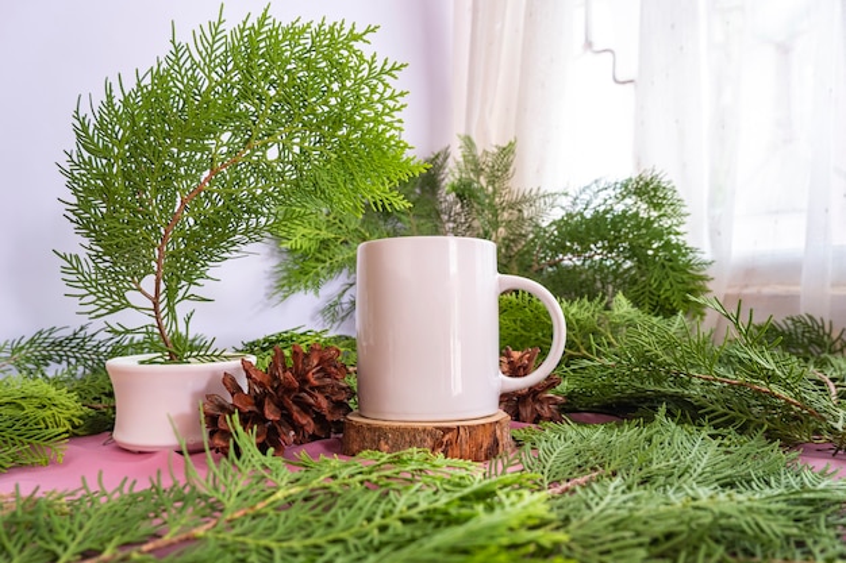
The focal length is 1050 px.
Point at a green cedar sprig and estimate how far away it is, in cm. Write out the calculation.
Position in the image: (222, 162)
Opposite edges: (62, 276), (373, 57)
Apparent span = sqrt((373 - 62)^2 + (276 - 57)^2) = 380 px
Actual span ≈ 21.4 cm
Depth = focal length * actual span / apparent span = 1050 * 21.4 / 380 = 59.1 cm
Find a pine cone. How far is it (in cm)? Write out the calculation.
Position in the image: (284, 400)
Opposite edges: (207, 425), (345, 381)
Apparent span = sqrt((345 - 207)^2 + (425 - 381)^2) = 145 px
Actual span ≈ 7.9 cm
Depth = focal length * actual span / apparent span = 1050 * 7.9 / 145 = 57.2 cm
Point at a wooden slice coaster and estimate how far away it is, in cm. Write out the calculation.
Position in the image: (430, 436)
Opposite edges: (343, 435), (512, 440)
Apparent span = sqrt((512 - 343)^2 + (440 - 435)^2) = 169 px
Actual span ≈ 9.0 cm
Depth = focal length * actual span / apparent span = 1050 * 9.0 / 169 = 55.9 cm
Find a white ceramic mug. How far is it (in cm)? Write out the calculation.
Position in the image: (437, 328)
Opposite edges: (415, 236), (456, 417)
Apparent span = sqrt((456 - 415)^2 + (417 - 236)^2) = 186 px
Actual span ≈ 10.1 cm
Depth = focal length * actual span / apparent span = 1050 * 10.1 / 186 = 57.0 cm
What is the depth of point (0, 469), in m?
0.533
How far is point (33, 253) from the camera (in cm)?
74.1
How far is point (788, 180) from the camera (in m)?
0.881
